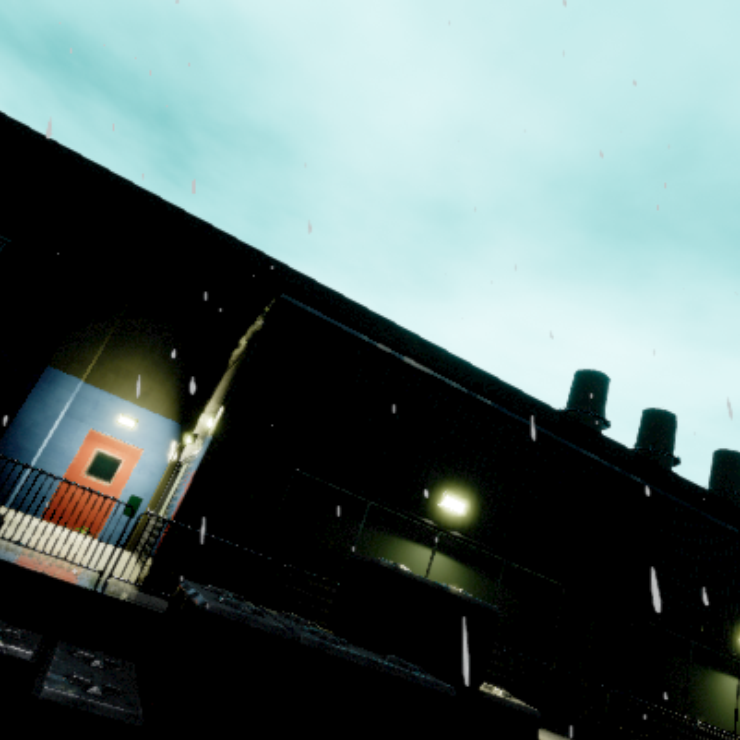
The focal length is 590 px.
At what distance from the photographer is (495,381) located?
2092 cm

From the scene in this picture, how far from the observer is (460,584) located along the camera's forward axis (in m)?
11.0

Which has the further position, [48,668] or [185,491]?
[185,491]

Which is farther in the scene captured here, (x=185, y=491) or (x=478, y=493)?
(x=478, y=493)

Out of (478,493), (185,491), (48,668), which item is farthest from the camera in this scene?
(478,493)

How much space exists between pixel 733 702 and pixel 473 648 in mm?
9011

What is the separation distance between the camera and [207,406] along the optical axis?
54.6ft

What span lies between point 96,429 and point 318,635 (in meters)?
12.1

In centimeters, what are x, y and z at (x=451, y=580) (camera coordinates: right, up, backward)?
(149, -380, -1098)

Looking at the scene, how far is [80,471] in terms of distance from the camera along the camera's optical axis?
53.0 feet

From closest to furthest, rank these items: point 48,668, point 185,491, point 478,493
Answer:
point 48,668, point 185,491, point 478,493

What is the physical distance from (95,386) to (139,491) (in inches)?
123

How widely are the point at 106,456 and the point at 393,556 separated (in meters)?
9.63

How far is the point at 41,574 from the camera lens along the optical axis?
277 inches

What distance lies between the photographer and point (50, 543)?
1062 centimetres

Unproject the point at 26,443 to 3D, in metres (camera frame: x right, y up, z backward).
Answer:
(-8.75, -1.85, -15.53)

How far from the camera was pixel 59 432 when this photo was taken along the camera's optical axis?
1605 cm

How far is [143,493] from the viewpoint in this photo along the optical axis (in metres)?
16.5

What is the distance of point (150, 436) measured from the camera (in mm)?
16891

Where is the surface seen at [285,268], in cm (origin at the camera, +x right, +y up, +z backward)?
(-268, 324, -1865)

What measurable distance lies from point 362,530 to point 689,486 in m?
18.4

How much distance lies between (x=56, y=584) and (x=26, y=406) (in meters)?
10.2
